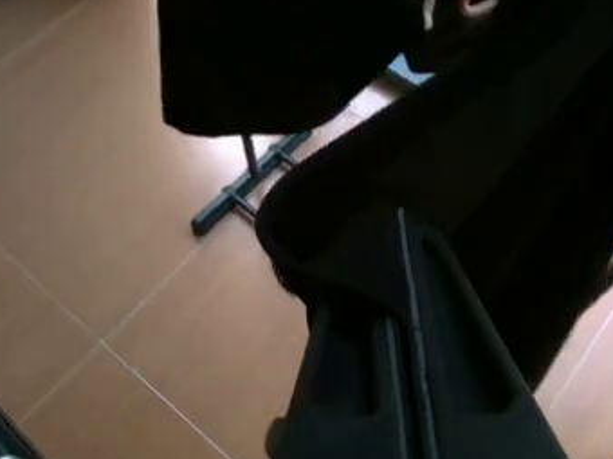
The z-distance from the camera to point (69, 306) is 1.36 meters.
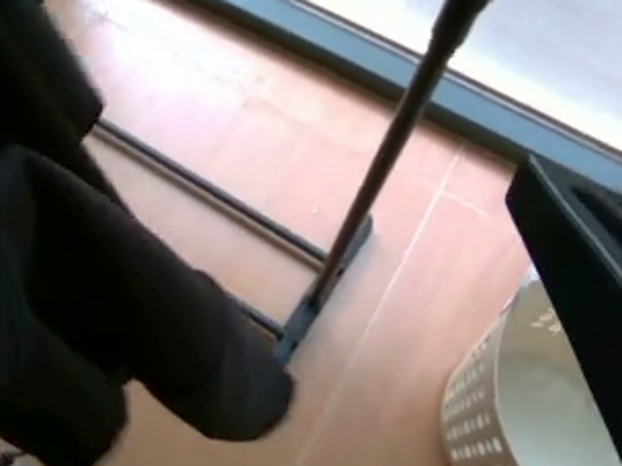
The z-distance from the camera to point (571, 5) is 1.20 meters.
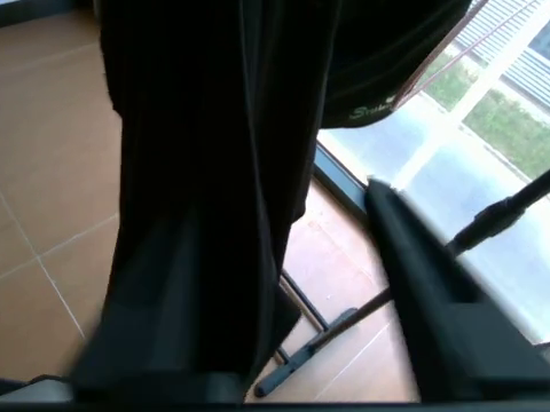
The z-distance from the camera to point (344, 256) is 1.28 meters.
